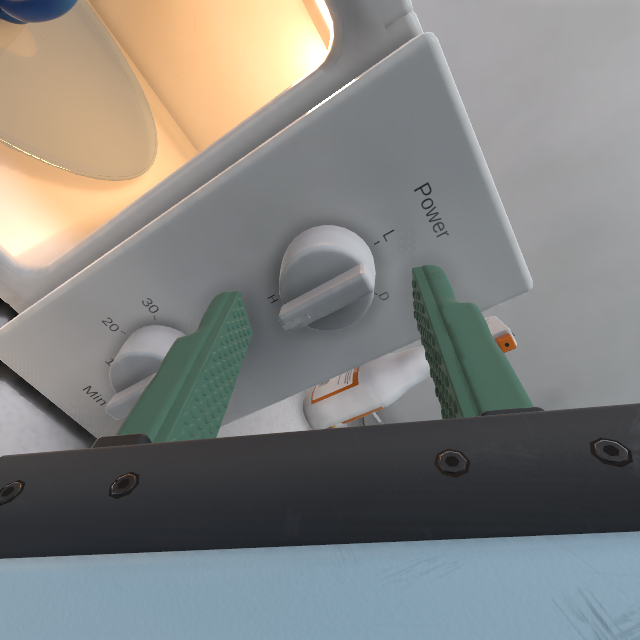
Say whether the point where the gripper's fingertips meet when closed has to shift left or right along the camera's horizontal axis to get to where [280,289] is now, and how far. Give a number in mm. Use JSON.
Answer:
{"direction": "left", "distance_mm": 18}

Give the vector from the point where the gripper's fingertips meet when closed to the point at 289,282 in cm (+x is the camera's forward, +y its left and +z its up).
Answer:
(0.3, 1.5, 0.8)

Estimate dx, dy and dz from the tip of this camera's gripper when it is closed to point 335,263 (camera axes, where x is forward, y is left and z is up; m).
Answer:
(-0.002, -0.003, 0.014)

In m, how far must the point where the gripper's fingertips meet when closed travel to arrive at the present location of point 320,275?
0.01

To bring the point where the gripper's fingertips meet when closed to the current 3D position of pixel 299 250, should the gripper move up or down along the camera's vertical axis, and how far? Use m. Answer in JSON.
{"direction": "up", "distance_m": 0.019}

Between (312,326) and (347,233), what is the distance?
4.0cm

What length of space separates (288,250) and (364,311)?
39 mm

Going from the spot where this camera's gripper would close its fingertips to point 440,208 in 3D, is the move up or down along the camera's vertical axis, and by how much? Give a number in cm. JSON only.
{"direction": "up", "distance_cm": 3.7}

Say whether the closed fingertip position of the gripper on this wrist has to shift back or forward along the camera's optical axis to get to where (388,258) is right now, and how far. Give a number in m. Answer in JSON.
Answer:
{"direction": "forward", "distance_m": 0.019}

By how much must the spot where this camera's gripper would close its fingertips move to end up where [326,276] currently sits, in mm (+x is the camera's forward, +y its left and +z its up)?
(1, 0, 10)

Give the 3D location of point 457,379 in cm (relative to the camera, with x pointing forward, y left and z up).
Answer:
(9.0, -3.1, -1.3)

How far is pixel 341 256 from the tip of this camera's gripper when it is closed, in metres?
0.02

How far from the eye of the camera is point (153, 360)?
180 millimetres

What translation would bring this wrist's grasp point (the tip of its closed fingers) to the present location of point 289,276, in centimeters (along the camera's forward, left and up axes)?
(0.2, 1.5, 1.0)

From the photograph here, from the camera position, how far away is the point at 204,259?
177 mm

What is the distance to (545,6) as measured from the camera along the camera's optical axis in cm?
45.7

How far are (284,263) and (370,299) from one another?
36 mm

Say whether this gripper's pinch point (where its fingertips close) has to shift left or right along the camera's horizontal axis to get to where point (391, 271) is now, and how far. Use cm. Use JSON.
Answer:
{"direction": "right", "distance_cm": 2.8}

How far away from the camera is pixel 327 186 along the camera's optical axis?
0.517 feet

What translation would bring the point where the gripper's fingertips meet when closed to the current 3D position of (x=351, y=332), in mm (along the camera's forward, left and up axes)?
(40, -12, -13)
